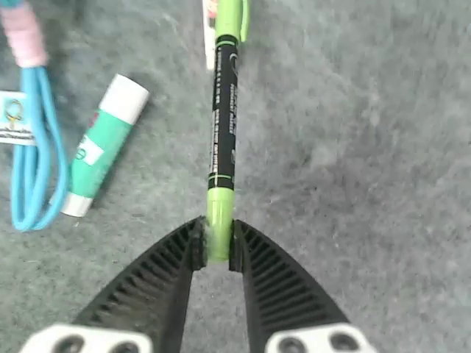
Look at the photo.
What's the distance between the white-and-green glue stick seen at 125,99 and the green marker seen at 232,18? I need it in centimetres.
Roughly 7.8 centimetres
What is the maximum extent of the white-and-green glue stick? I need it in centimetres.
Roughly 8.6 centimetres
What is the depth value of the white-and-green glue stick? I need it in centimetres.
Roughly 18.8 centimetres
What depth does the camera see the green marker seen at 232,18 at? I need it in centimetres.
Roughly 15.0 centimetres
